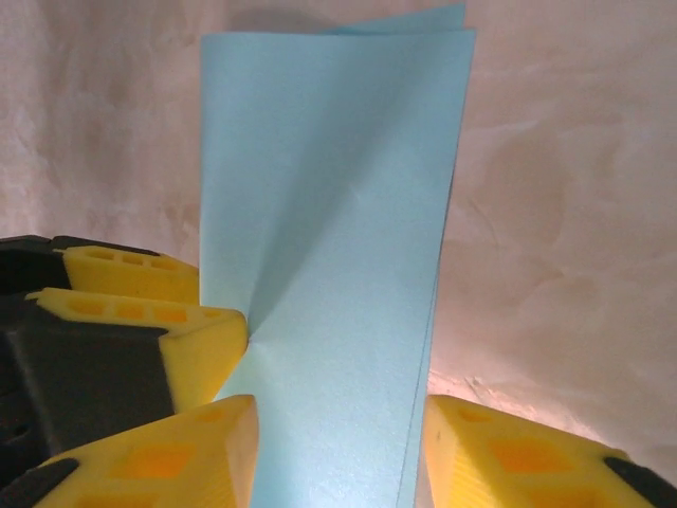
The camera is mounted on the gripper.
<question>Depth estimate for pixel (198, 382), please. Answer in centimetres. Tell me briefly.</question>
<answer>From the lens, pixel (198, 382) is about 12.7 cm away.</answer>
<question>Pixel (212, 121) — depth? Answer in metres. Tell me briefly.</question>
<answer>In this image, the depth of pixel (212, 121) is roughly 0.166 m.</answer>
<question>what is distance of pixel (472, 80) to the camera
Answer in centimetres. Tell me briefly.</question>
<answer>In this image, the depth of pixel (472, 80) is roughly 10.2 cm.</answer>
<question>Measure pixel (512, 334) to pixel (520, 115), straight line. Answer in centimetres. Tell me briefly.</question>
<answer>The actual distance between pixel (512, 334) and pixel (520, 115) is close to 5.3 cm.</answer>
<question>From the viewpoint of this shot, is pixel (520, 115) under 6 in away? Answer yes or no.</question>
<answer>yes</answer>
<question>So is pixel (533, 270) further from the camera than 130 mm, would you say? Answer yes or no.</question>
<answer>no</answer>
